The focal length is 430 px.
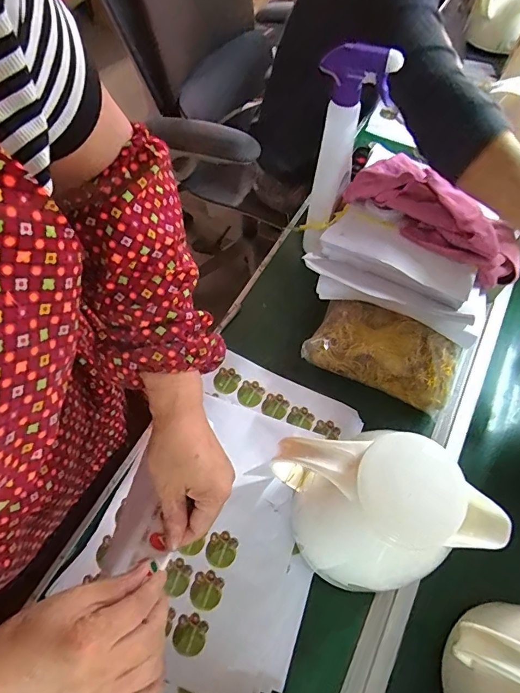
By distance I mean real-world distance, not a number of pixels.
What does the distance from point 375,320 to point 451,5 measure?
16.09 inches

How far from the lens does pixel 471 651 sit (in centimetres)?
32.6

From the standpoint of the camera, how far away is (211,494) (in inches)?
14.24

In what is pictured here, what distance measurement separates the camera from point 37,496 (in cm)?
37.3

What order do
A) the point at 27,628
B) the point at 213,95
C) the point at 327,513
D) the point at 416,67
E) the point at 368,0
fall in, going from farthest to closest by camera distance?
1. the point at 213,95
2. the point at 368,0
3. the point at 416,67
4. the point at 327,513
5. the point at 27,628

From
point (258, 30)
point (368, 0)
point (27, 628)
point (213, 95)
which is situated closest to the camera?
point (27, 628)

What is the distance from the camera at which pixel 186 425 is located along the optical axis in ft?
1.176

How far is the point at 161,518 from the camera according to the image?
15.12 inches

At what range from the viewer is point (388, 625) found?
1.409 ft

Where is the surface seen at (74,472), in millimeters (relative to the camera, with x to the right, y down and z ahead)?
(-182, 124, 422)

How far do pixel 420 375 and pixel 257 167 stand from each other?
581 millimetres

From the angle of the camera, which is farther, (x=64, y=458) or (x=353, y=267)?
(x=353, y=267)

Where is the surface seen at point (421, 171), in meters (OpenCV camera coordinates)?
(0.197, -0.213, 0.518)

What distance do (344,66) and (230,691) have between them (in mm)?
620

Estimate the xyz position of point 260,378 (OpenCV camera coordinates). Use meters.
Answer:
(0.001, 0.045, 0.585)

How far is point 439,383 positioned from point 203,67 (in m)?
0.988

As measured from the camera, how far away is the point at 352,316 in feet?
1.739

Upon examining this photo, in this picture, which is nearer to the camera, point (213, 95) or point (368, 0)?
point (368, 0)

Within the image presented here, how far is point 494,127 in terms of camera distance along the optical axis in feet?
1.321

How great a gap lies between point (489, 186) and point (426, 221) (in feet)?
0.258

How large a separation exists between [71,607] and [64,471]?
0.126 m

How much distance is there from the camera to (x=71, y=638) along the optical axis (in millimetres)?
289

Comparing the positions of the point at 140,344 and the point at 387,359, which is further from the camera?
the point at 387,359
